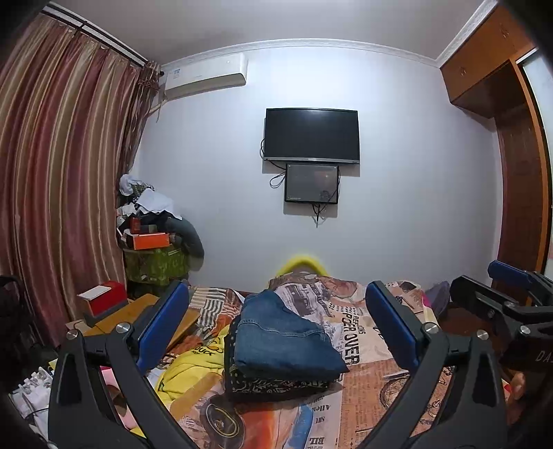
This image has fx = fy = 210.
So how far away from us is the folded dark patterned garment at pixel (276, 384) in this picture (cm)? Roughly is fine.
~36 centimetres.

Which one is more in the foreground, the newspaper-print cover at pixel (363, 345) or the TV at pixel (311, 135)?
The newspaper-print cover.

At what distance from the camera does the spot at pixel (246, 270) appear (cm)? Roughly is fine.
~171 centimetres.

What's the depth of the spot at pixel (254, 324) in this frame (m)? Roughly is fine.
~0.43 metres.

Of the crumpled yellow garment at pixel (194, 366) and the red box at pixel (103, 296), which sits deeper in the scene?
The red box.

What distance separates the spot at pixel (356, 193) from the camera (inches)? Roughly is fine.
~60 inches.

